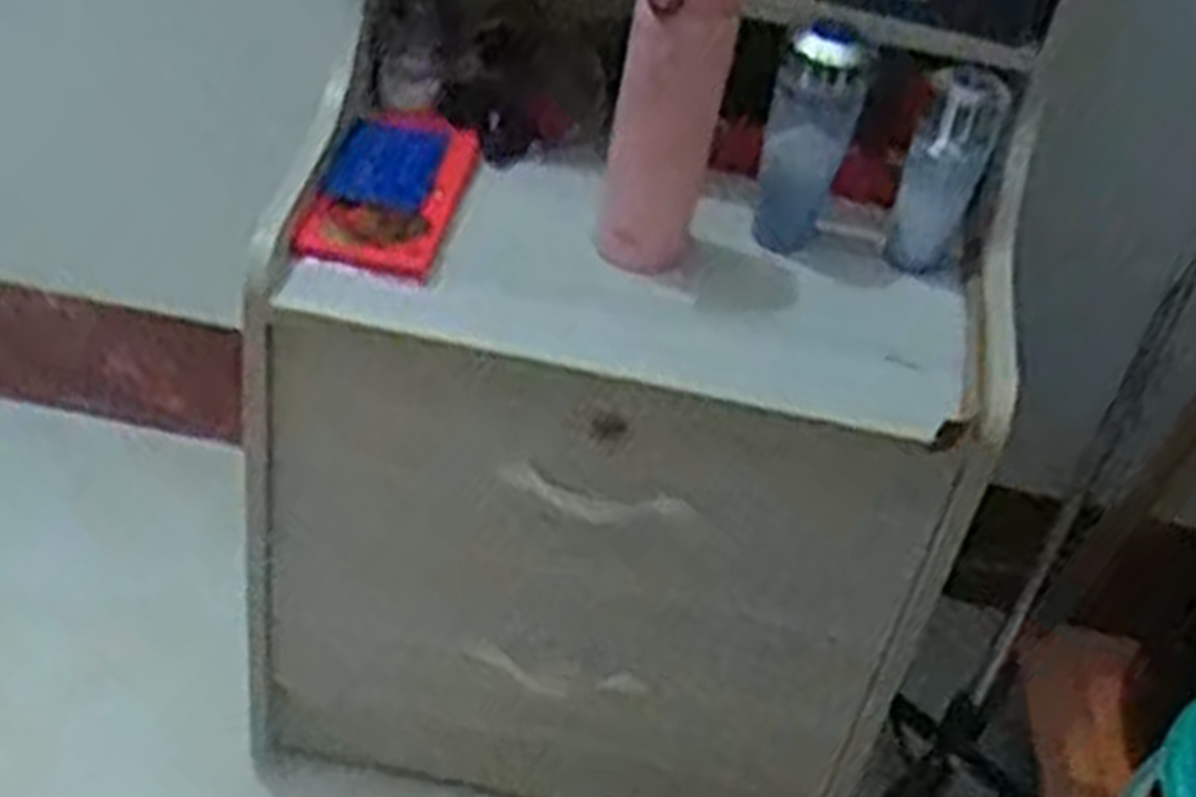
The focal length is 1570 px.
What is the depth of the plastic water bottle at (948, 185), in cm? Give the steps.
Endpoints: (982, 70), (903, 273)
Real size ~ 14.7 cm
Size in pixels = sqrt((982 - 903)**2 + (273 - 70)**2) = 218 px
Depth = focal length * real size / size in pixels = 1570 * 14.7 / 218 = 105.9 cm
